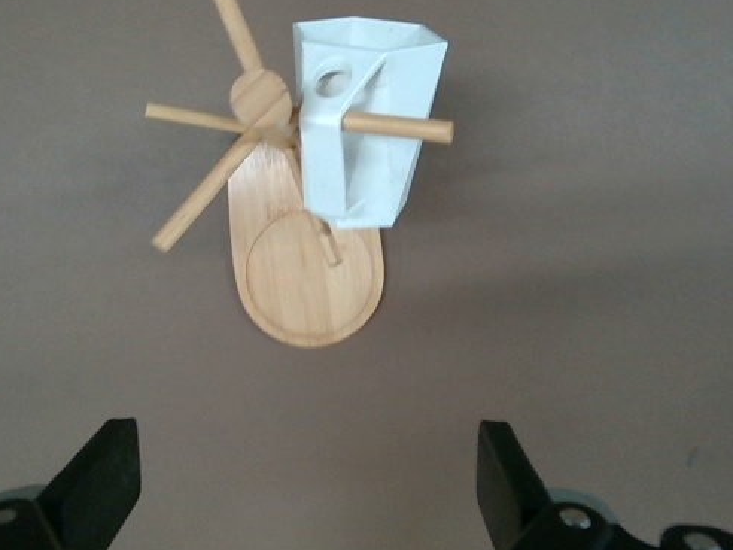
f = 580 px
What's the biggest dimension of the cup? Give it in m. Round it.
0.11

depth of the rack
Give it in m. Round it.
0.54

Estimate how far the cup at (370, 164) lies from the rack at (312, 291) in the physical scene. Give it in m. Round it.
0.27

I'm curious how wide the cup is. Give it in m. Round it.
0.06

Depth of the cup from the viewer? Give it in m. Round it.
0.29

